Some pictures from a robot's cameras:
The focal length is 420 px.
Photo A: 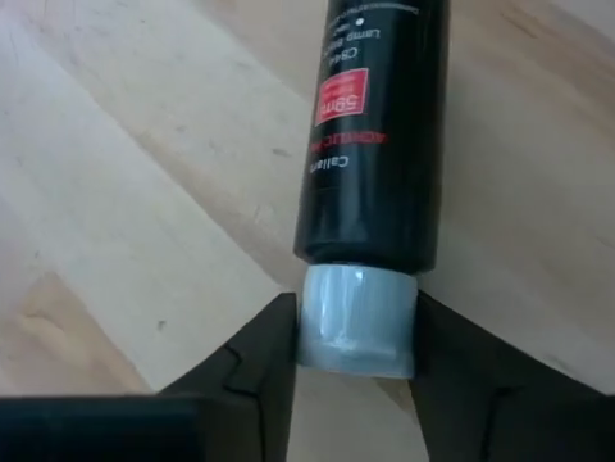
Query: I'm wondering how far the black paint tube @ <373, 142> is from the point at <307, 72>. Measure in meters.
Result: 0.055 metres
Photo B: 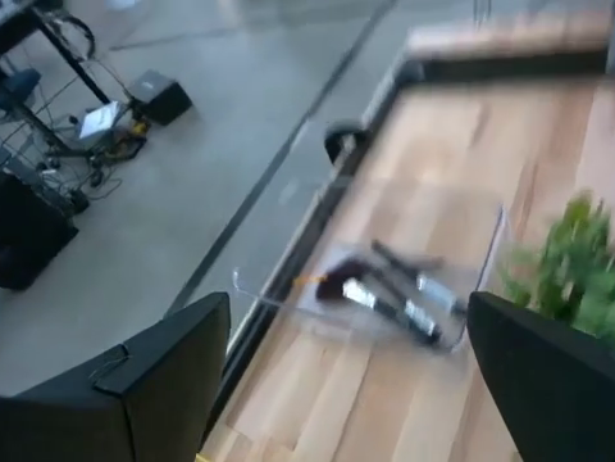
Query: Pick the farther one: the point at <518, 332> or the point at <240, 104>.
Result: the point at <240, 104>
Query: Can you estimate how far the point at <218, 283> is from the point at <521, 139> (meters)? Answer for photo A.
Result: 0.097 metres
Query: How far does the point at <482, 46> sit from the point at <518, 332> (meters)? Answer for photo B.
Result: 0.725 metres
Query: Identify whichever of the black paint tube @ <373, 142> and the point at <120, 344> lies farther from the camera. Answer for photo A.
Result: the point at <120, 344>
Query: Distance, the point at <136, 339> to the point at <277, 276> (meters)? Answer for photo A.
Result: 0.043 metres
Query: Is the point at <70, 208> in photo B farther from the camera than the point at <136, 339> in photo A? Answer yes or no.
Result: yes
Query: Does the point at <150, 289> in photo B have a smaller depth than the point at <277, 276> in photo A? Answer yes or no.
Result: no
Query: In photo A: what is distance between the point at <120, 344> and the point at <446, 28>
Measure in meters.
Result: 0.119 metres
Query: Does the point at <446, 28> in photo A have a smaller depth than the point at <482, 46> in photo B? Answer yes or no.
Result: yes
